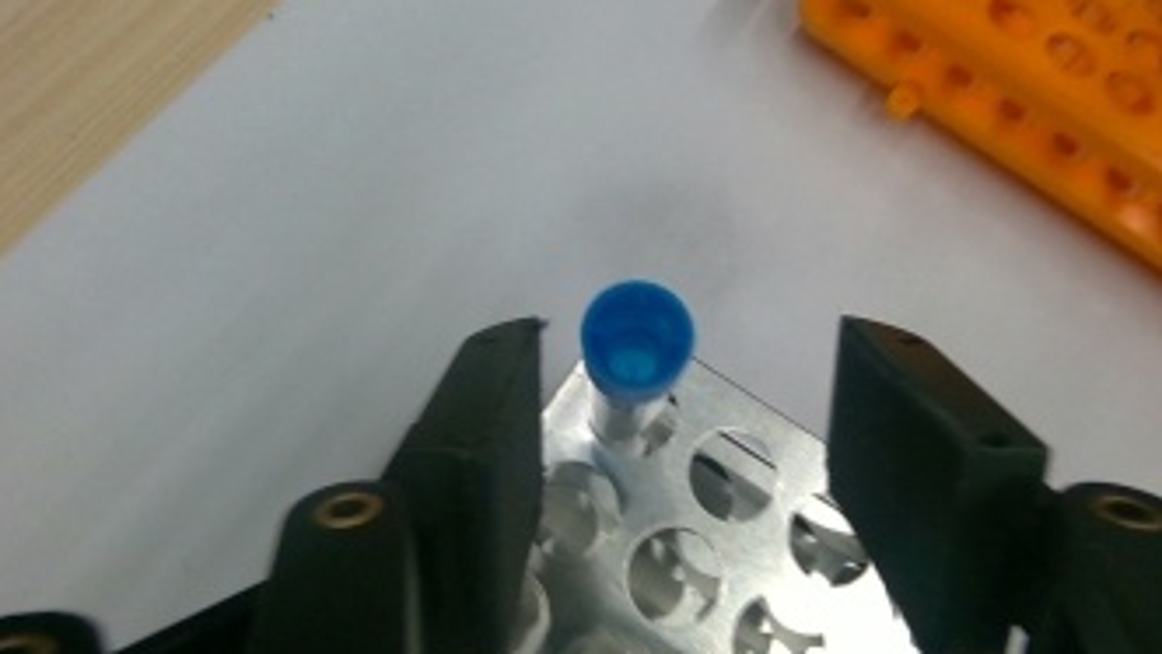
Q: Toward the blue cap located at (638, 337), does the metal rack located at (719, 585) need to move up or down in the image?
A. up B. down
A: A
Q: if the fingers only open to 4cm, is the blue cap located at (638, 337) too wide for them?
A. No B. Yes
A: A
